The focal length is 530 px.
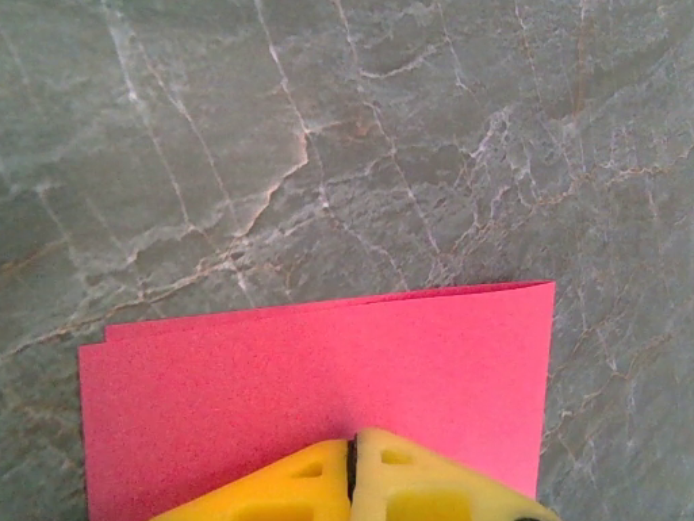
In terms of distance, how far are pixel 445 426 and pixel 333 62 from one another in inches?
2.82

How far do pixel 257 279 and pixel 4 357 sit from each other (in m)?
0.03

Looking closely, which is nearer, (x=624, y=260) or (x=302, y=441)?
(x=302, y=441)

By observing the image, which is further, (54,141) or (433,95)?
(433,95)

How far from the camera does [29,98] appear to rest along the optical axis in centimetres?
6.1

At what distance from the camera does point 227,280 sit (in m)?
0.08

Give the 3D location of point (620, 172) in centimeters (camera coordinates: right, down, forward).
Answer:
(7.4, -2.4, 14.2)

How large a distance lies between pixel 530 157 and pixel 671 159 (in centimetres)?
7.2

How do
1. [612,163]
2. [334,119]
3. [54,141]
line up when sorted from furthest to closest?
[612,163], [334,119], [54,141]

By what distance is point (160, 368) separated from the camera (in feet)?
0.24

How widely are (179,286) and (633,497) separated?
167 mm

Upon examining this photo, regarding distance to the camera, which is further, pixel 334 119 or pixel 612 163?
pixel 612 163

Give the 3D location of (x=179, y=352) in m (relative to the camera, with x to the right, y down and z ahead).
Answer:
(-0.023, 0.013, 0.073)

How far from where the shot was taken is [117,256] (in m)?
0.07

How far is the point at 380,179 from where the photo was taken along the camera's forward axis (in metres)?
0.09

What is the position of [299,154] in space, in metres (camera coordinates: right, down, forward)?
(-0.007, -0.016, 0.083)

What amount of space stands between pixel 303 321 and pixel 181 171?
1.16 inches

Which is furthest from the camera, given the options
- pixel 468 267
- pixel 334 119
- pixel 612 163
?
pixel 612 163

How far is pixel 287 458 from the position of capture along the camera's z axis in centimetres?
8.2

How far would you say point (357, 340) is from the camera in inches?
3.58

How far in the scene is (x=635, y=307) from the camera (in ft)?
0.51

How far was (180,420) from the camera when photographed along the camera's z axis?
0.07 metres

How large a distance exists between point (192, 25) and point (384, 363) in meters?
0.06
